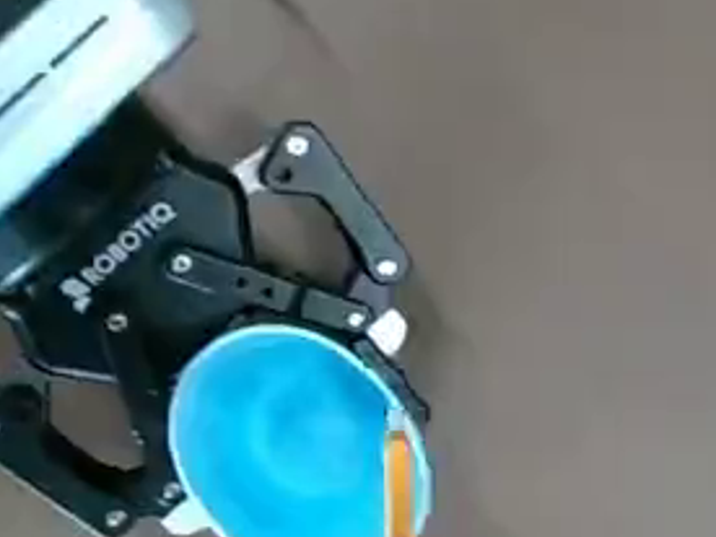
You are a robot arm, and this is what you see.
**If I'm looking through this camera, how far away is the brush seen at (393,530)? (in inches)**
Approximately 6.4 inches.

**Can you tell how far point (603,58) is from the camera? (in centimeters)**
38.5 centimeters from the camera.

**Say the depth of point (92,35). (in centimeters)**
The depth is 21.6 centimeters.

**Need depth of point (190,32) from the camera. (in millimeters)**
Around 226 millimeters.

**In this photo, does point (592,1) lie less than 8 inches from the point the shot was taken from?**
nope

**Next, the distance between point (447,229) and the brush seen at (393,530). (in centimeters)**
23.2 centimeters or so.

